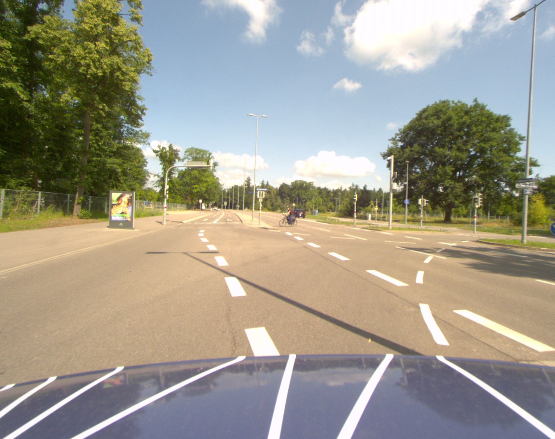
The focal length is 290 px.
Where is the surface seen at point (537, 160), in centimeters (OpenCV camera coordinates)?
(3624, -813, 3765)

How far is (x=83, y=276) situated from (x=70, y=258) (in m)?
2.99

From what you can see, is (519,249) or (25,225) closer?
(519,249)

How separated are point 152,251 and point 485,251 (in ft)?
45.9

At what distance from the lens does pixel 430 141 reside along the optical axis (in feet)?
140

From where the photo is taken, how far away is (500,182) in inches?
1715

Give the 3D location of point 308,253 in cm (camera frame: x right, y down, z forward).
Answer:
(125, 129, 1107)

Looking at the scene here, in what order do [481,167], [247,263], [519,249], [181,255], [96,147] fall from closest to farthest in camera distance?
[247,263]
[181,255]
[519,249]
[96,147]
[481,167]

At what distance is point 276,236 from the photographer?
56.4 ft

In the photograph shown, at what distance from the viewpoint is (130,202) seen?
1854 centimetres

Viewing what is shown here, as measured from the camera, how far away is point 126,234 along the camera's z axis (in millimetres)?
17033

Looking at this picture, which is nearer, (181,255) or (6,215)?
(181,255)

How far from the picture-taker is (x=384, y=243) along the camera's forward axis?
47.4 feet

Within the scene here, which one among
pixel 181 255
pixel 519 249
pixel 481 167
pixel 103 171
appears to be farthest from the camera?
pixel 481 167

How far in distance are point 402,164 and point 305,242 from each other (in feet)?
119

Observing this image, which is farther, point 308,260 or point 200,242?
point 200,242

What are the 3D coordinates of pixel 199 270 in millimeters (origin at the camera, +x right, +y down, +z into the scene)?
(-2060, 1356, 7921)

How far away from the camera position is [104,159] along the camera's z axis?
32.6 meters

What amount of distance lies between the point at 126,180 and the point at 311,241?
117 ft

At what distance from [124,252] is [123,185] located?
107ft

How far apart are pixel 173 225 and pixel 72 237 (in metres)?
11.8

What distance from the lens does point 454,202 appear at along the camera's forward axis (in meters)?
45.9

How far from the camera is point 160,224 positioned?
26421 mm
